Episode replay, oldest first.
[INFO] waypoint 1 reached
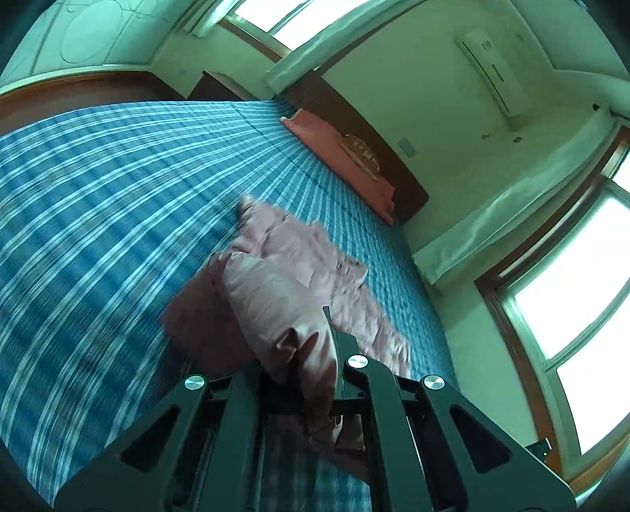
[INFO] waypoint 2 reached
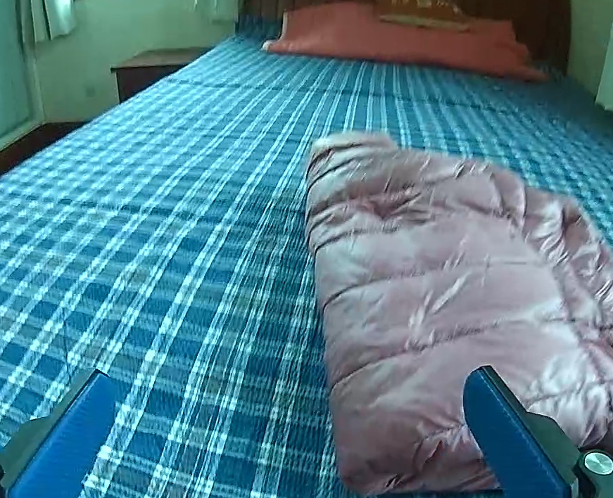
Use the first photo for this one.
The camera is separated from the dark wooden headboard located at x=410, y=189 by 2.0 m.
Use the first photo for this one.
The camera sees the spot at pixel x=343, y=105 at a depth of 1.7 m.
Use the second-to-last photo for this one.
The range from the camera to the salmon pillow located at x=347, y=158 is 1.5 m.
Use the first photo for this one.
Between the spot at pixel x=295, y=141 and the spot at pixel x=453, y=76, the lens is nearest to the spot at pixel x=295, y=141.
